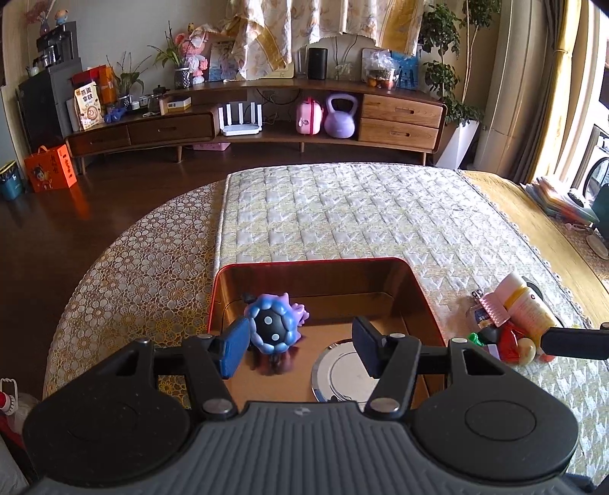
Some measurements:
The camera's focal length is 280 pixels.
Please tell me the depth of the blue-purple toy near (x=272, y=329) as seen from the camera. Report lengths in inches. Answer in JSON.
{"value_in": 8.6}
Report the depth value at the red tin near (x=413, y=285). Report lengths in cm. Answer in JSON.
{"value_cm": 24.8}
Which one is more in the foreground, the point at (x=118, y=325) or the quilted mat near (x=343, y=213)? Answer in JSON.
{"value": "point at (x=118, y=325)"}
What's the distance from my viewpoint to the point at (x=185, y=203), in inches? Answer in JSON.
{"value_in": 17.5}
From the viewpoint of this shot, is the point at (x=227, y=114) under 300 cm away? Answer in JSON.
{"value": true}
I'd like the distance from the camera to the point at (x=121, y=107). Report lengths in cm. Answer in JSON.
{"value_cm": 146.9}
